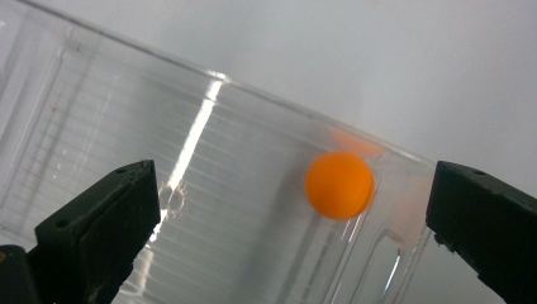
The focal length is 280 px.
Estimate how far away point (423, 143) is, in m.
0.188
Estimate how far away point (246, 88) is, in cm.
19.9
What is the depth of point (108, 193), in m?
0.066
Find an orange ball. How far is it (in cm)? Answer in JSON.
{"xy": [340, 180], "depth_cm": 15.2}
